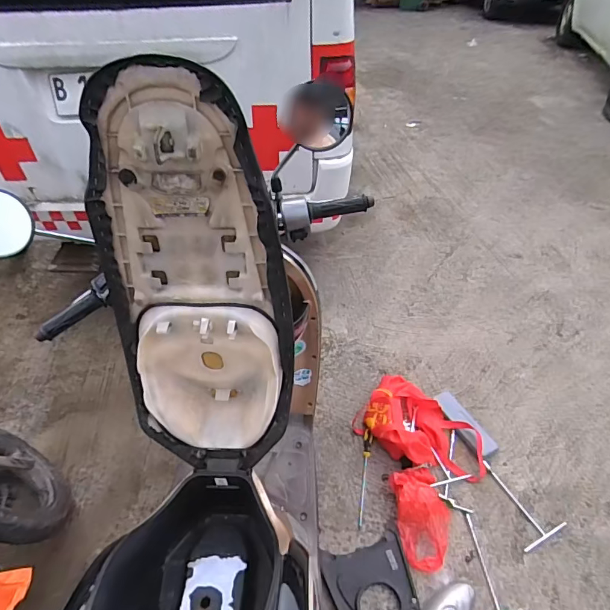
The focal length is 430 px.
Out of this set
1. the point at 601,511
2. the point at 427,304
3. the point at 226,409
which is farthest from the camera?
the point at 427,304

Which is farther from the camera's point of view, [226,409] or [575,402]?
[575,402]

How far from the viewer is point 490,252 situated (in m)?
2.355

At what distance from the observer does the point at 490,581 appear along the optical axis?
1255 millimetres

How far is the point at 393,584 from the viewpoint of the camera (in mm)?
1252

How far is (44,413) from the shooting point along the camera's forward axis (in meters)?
1.718

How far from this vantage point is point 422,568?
127.2cm

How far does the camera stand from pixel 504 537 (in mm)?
1328

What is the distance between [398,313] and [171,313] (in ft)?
4.846

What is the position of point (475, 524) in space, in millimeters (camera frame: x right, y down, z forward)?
(543, 698, 1360)

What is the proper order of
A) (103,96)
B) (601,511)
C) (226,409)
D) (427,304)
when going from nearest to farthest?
(103,96) < (226,409) < (601,511) < (427,304)

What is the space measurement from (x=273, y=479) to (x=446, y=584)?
1.958 feet

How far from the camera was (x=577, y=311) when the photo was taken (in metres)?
1.969

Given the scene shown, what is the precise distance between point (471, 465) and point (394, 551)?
1.323 feet

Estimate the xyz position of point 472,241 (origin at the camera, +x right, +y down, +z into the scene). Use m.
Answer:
(0.953, -0.361, 2.424)

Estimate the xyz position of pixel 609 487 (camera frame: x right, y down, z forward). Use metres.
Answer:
(1.014, 0.610, 1.424)

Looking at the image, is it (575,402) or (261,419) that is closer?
(261,419)

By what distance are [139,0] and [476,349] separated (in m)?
1.790

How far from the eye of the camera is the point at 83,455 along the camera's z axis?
1590 millimetres

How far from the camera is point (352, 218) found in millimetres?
2683

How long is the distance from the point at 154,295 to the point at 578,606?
4.687ft

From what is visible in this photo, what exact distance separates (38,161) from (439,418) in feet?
5.920
